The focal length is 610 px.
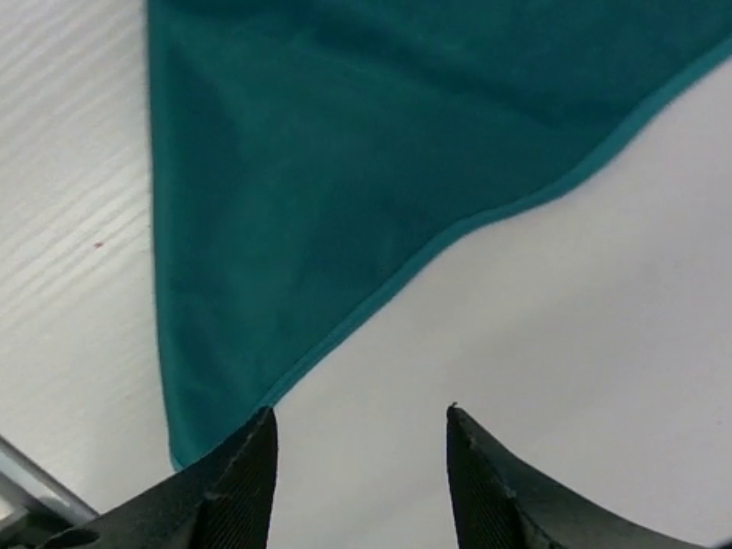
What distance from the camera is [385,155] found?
24.3 centimetres

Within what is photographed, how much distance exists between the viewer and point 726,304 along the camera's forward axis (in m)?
0.320

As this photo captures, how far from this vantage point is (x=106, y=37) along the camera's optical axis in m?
0.206

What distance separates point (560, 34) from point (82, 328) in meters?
0.224

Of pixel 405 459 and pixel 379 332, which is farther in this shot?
pixel 405 459

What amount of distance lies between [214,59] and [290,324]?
0.371ft

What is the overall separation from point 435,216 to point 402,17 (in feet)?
0.258

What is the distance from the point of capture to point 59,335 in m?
0.251

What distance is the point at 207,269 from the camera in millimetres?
247

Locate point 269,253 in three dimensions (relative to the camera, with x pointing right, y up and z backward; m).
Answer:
(-0.040, 0.008, -0.251)

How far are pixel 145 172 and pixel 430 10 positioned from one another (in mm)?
120

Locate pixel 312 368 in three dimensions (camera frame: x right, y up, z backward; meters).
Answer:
(-0.025, -0.044, -0.284)

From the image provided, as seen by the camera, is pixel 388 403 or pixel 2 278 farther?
pixel 388 403

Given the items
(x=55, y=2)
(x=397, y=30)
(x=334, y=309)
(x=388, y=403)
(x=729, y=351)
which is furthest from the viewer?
(x=729, y=351)

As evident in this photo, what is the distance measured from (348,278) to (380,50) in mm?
93

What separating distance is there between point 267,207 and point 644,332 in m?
0.208

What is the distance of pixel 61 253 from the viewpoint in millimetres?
235

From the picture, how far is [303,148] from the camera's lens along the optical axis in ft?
0.770

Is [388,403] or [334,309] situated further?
[388,403]

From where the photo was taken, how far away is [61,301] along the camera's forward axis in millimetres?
244

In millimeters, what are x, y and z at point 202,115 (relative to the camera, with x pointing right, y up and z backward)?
(-59, 57, -221)

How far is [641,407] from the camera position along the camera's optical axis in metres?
0.344

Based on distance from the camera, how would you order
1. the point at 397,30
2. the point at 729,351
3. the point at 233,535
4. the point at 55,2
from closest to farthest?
the point at 233,535 < the point at 55,2 < the point at 397,30 < the point at 729,351
